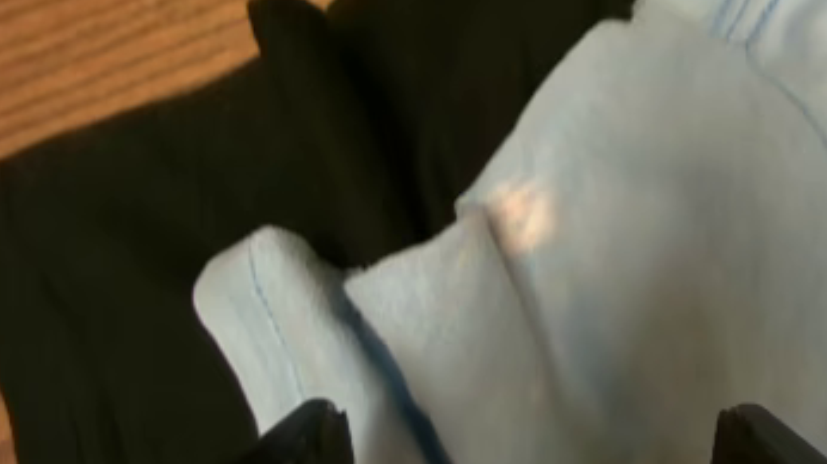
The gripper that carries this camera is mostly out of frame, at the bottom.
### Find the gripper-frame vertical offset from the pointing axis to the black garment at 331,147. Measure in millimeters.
You'd move 21 millimeters up.

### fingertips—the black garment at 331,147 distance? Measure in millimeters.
The gap is 58 millimeters.

